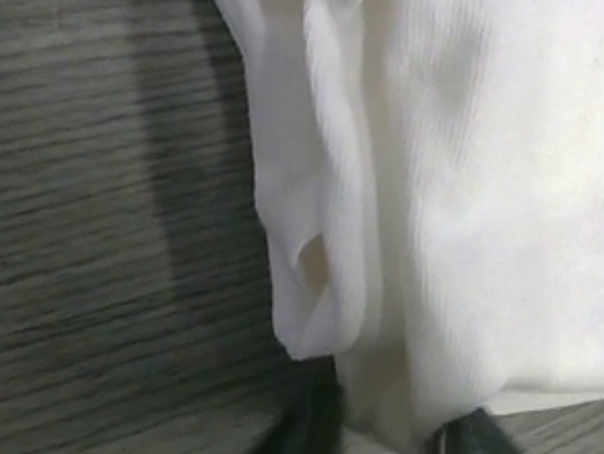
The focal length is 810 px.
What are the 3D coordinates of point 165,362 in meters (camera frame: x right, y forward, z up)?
(-0.023, 0.139, -0.023)

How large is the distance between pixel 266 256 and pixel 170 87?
0.032 meters

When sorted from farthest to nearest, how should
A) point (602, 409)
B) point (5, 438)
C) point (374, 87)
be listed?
1. point (602, 409)
2. point (5, 438)
3. point (374, 87)

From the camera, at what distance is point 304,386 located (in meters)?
0.151

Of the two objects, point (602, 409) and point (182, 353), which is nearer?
point (182, 353)

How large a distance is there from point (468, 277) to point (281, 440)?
35 millimetres

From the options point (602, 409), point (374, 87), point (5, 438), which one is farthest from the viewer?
point (602, 409)

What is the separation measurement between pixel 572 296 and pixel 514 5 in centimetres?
4.5

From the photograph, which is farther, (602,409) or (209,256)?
(602,409)

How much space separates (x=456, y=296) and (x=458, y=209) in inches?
0.50

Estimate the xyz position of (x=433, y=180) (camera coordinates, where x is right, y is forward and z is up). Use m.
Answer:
(0.018, 0.111, 0.006)

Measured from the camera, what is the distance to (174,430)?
5.58 inches

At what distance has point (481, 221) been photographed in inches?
4.52

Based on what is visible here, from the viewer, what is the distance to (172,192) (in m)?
0.133

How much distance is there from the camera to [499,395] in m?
0.127

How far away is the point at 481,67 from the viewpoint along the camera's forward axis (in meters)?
0.109

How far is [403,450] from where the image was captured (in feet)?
0.440

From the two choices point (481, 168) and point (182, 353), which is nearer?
point (481, 168)

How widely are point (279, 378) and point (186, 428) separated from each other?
0.019 m

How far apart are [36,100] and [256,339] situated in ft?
0.172

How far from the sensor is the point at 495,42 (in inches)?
4.28

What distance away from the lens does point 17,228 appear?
0.411 feet

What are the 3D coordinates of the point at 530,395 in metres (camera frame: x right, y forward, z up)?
(0.039, 0.133, -0.029)
